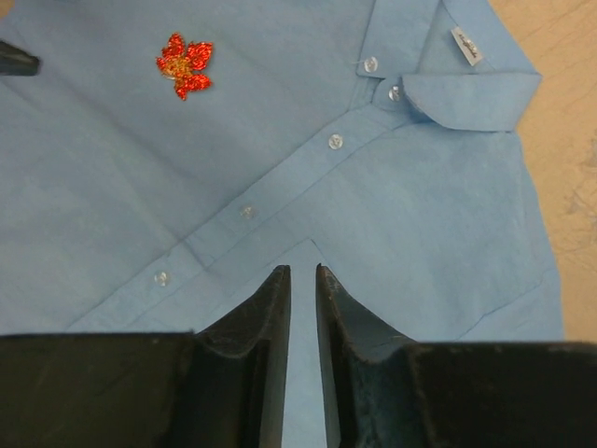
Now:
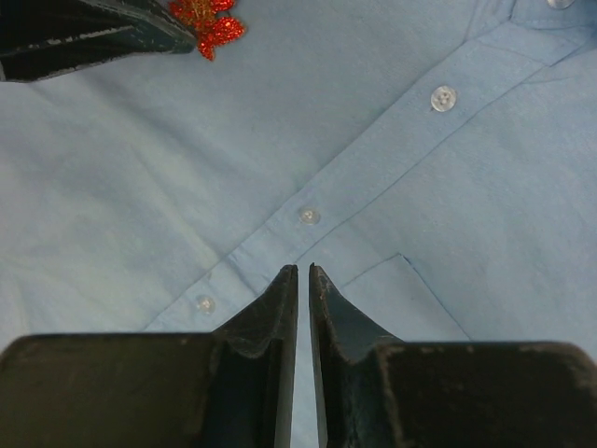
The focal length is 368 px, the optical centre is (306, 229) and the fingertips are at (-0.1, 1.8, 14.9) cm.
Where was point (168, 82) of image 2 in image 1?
[148, 110]
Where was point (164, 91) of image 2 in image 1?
[144, 116]
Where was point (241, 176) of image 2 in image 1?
[200, 182]
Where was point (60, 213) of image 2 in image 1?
[31, 202]
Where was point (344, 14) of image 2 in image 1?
[278, 85]
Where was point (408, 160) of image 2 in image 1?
[314, 177]
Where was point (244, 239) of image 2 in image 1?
[198, 227]
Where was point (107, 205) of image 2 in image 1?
[81, 198]
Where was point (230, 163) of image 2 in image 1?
[193, 172]
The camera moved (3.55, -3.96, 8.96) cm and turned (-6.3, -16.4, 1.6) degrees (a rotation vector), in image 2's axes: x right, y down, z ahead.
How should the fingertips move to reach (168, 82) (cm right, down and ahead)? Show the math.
In image 1: (148, 110)
Lens distortion: small
Corrected for the turn = (148, 110) rotated by (6.3, 16.4, -1.6) degrees = (255, 78)
Disparity in x = 255 − 168 = 87 px
Pixels from centre = 255 − 306 = -51 px
Depth = (focal length × move right − pixels from centre × move ahead) / disparity = (368 × 3.55 − (-51) × 8.96) / 87 = (1306.4 − (-456.96)) / 87 = 1763.36 / 87 = 20.3 cm
Right of the camera = (x − centre x) × depth / focal length = (168 − 306) × 20.3 / 368 = -7.6 cm
Down from the camera = (y − centre y) × depth / focal length = (82 − 229) × 20.3 / 368 = -8.1 cm
Offset = (right, down, depth) − fingertips = (-7.6, -8.1, 20.3) − (-0.1, 1.8, 14.9) = (-7.5, -9.9, 5.4) cm
Between the fingers? no
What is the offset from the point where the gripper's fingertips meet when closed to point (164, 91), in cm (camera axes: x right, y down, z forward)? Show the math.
In image 1: (144, 116)
Lens distortion: small
Corrected for the turn = (144, 116) rotated by (6.3, 16.4, -1.6) degrees = (251, 84)
Disparity in x = 251 − 164 = 87 px
Pixels from centre = 251 − 306 = -55 px
Depth = (focal length × move right − pixels from centre × move ahead) / disparity = (368 × 3.55 − (-55) × 8.96) / 87 = (1306.4 − (-492.8)) / 87 = 1799.2 / 87 = 20.7 cm
Right of the camera = (x − centre x) × depth / focal length = (164 − 306) × 20.7 / 368 = -8.0 cm
Down from the camera = (y − centre y) × depth / focal length = (91 − 229) × 20.7 / 368 = -7.8 cm
Offset = (right, down, depth) − fingertips = (-8.0, -7.8, 20.7) − (-0.1, 1.8, 14.9) = (-7.9, -9.6, 5.8) cm
Between the fingers? no
